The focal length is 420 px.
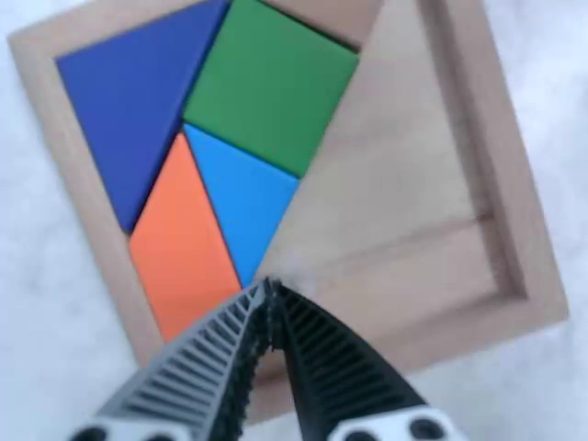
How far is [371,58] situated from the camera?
10.2 cm

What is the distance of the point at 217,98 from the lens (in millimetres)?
96

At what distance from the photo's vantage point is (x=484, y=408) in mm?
119

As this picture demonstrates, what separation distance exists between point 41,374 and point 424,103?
0.127m

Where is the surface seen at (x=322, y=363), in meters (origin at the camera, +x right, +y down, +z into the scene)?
(0.008, 0.033, 0.094)

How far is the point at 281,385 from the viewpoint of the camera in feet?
0.374

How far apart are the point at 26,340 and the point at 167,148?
0.069 meters

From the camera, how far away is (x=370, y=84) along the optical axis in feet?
0.337

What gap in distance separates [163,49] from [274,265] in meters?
0.059

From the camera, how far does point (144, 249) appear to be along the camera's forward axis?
0.104 m

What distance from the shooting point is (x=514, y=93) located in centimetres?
10.5

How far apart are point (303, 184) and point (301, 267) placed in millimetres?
22

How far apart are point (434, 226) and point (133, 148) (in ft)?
0.254

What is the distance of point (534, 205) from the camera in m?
0.102

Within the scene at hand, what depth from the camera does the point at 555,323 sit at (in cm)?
10.6

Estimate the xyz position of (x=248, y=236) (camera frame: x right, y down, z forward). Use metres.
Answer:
(-0.009, 0.005, 0.103)

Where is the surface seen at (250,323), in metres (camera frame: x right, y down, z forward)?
(-0.009, 0.027, 0.105)

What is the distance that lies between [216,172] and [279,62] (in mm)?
29
